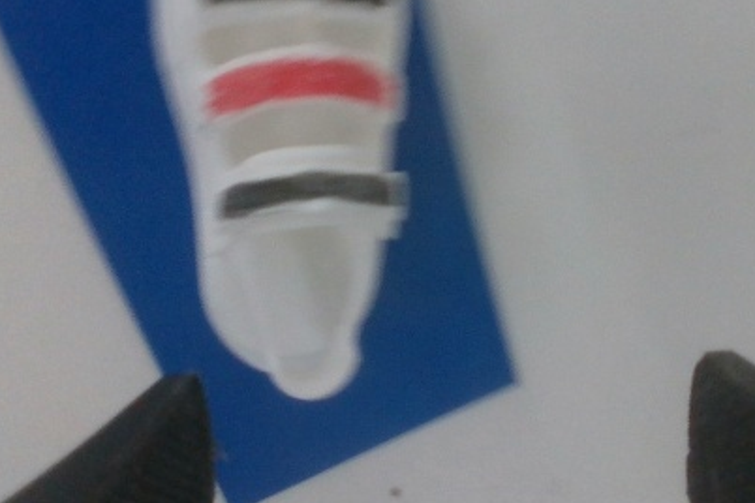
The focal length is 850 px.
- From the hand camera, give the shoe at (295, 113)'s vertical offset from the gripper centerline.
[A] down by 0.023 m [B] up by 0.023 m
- [B]
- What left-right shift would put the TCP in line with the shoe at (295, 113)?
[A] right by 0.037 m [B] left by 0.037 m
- [B]
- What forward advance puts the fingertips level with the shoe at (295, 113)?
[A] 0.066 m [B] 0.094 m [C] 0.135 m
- [B]
